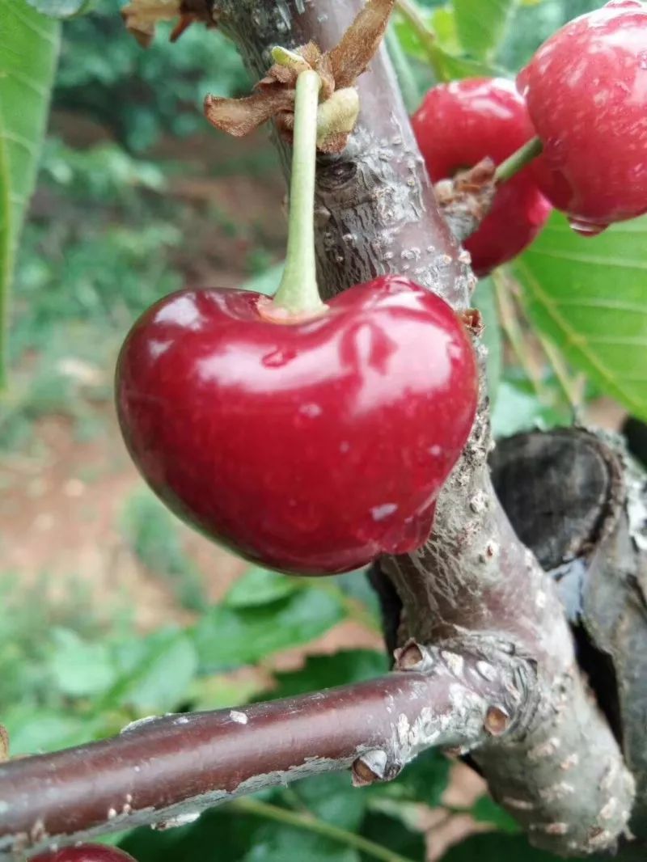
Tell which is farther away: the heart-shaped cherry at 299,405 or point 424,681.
point 424,681
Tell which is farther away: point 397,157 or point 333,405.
point 397,157
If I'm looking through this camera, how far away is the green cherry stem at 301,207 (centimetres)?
10.1 cm
